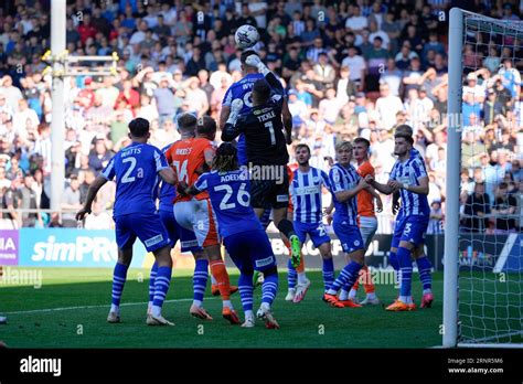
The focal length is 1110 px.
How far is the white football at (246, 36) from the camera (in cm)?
1280.5
